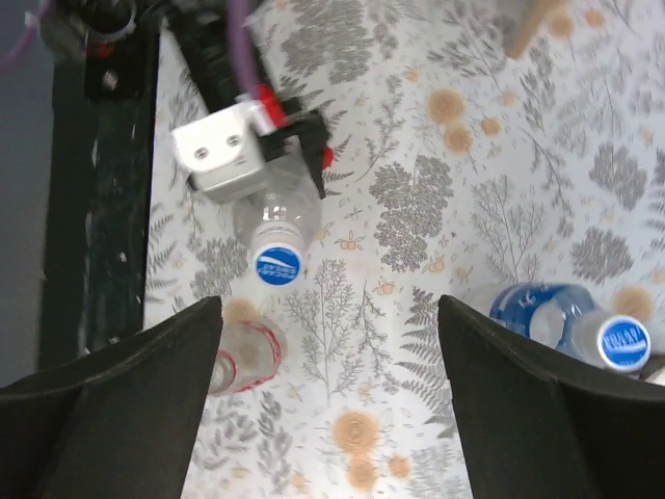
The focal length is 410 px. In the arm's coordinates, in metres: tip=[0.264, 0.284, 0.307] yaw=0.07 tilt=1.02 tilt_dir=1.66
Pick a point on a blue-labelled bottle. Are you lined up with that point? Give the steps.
Blue-labelled bottle: at (546, 312)
Spot straight below the gripper: (344, 311)
Gap right in the image ≈ 0.132 m
Gap up in the image ≈ -0.002 m
Image right, in the arm's axes = (cos(yaw), sin(yaw)) = (cos(0.07), sin(0.07)) = (0.998, 0.070)
Image up, in the arm's axes = (-sin(yaw), cos(yaw)) = (-0.070, 0.998)
Move = gap right × image right + gap up × image up = 0.132 × (0.998, 0.070) + (-0.002) × (-0.070, 0.998) = (0.132, 0.007) m
New position = tip + move = (0.264, 0.284) + (0.132, 0.007) = (0.396, 0.291) m
Length of the move = √(0.132² + 0.007²) = 0.132 m
Lined up (within 0.02 m)? 0.132 ≥ 0.02, so no
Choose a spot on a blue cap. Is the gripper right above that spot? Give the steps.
Blue cap: at (623, 343)
Spot straight below the gripper: (344, 311)
Gap right in the image ≈ 0.154 m
Gap up in the image ≈ -0.019 m
Image right, in the arm's axes = (cos(yaw), sin(yaw)) = (cos(0.07), sin(0.07)) = (0.998, 0.070)
Image up, in the arm's axes = (-sin(yaw), cos(yaw)) = (-0.070, 0.998)
Move = gap right × image right + gap up × image up = 0.154 × (0.998, 0.070) + (-0.019) × (-0.070, 0.998) = (0.155, -0.008) m
New position = tip + move = (0.264, 0.284) + (0.155, -0.008) = (0.419, 0.276) m
Length of the move = √(0.155² + (-0.008)²) = 0.155 m
Lined up (within 0.02 m)? 0.155 ≥ 0.02, so no
